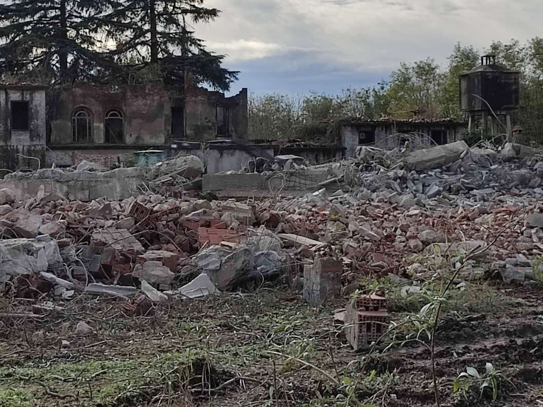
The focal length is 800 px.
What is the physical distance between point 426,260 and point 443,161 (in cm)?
1439

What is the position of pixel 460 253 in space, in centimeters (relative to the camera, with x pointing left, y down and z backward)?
(-85, 22, -367)

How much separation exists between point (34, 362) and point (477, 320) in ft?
12.0

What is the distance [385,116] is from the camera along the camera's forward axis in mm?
37525

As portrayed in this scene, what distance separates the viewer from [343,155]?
105 feet

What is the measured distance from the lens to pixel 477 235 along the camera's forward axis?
12.2 metres

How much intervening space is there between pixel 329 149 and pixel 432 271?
22.8 m

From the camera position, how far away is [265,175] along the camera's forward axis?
68.9 feet

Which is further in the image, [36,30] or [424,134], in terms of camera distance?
[36,30]

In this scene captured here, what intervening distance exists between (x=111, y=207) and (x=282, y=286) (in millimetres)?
3697

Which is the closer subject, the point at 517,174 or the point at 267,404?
the point at 267,404

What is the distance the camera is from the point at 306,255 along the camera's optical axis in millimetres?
9744

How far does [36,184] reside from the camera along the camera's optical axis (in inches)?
698

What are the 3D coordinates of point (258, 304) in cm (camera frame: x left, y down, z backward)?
(13, 100, -790)

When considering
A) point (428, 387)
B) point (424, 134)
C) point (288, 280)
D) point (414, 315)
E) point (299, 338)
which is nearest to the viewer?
point (414, 315)

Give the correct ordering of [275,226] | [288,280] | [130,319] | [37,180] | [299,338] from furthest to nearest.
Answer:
[37,180] → [275,226] → [288,280] → [130,319] → [299,338]

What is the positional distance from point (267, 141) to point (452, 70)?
1578cm

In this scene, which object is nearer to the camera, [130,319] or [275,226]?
[130,319]

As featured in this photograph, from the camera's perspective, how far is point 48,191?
15.8 meters

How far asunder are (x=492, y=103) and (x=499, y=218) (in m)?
20.0

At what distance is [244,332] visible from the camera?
6677mm

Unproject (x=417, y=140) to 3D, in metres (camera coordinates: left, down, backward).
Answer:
(-4.94, -2.16, -27.48)

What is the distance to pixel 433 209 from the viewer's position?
17.2 metres
